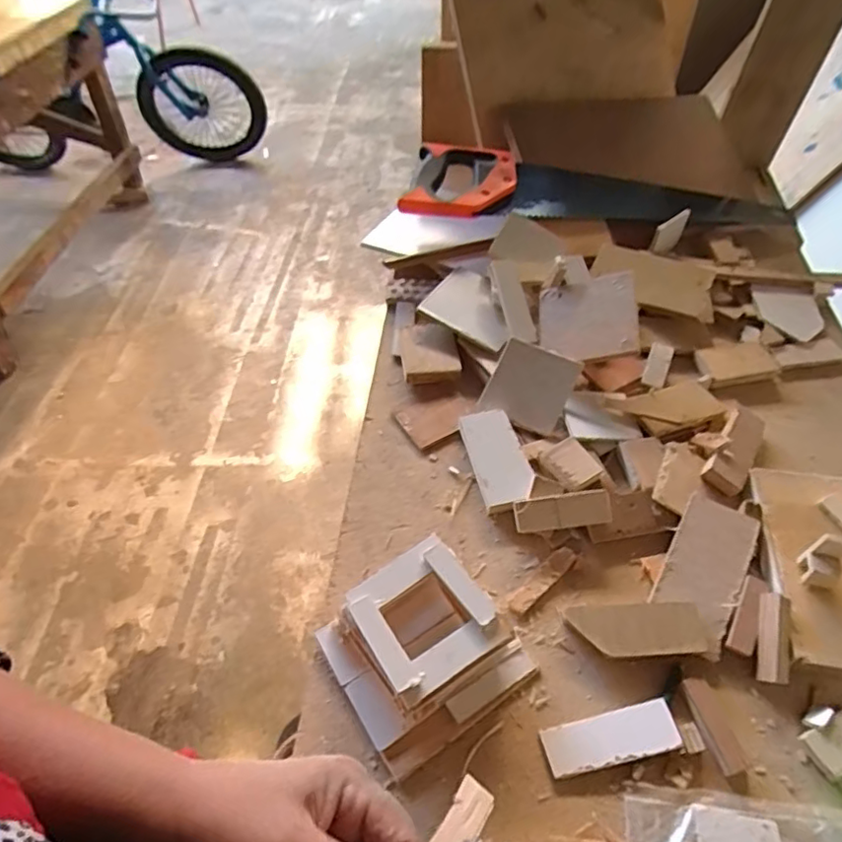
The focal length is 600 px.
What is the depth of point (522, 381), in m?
0.60
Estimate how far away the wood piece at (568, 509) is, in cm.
50.8
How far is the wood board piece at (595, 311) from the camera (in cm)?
62.0
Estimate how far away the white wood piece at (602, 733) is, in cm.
41.7
